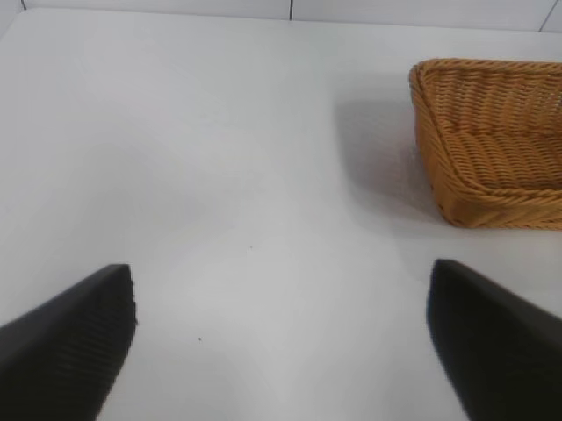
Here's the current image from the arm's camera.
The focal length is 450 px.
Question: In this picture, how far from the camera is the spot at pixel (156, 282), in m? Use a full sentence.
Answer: The spot at pixel (156, 282) appears at a camera distance of 0.394 meters.

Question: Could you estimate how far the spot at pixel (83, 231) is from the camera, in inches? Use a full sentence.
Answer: Relative to the camera, the spot at pixel (83, 231) sits at a depth of 16.6 inches.

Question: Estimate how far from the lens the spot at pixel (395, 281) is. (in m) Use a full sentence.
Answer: The camera is separated from the spot at pixel (395, 281) by 0.412 meters.

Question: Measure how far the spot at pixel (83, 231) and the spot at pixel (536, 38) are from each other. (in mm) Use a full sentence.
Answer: The estimated distance from the spot at pixel (536, 38) to the spot at pixel (83, 231) is 693 millimeters.

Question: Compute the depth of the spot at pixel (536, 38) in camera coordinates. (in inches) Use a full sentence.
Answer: In this image, the depth of the spot at pixel (536, 38) is roughly 27.6 inches.

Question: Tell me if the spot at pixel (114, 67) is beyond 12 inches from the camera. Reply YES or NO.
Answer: YES

